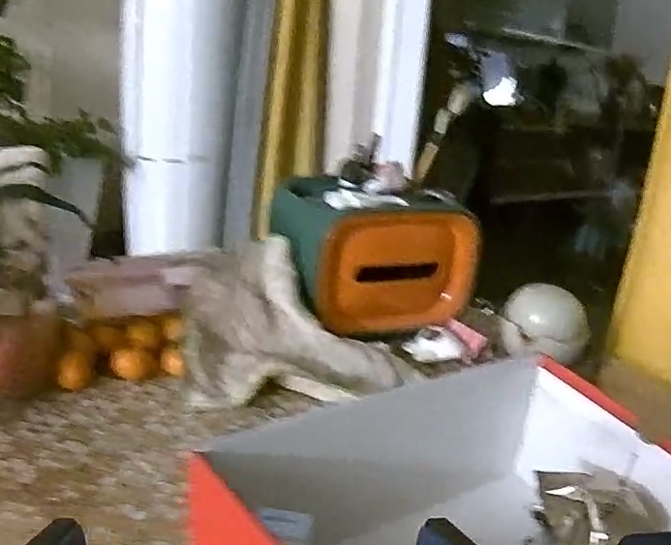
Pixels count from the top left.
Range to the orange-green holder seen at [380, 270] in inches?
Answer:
Approx. 28.0 inches
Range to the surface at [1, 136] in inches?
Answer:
Approx. 62.3 inches
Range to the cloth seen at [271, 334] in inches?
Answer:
Approx. 26.9 inches
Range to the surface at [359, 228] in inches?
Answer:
Approx. 27.1 inches
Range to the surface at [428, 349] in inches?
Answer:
Approx. 28.4 inches
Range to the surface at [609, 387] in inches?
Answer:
Approx. 27.9 inches
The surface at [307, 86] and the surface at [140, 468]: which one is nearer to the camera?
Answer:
The surface at [140, 468]
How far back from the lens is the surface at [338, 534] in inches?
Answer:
Approx. 17.9 inches
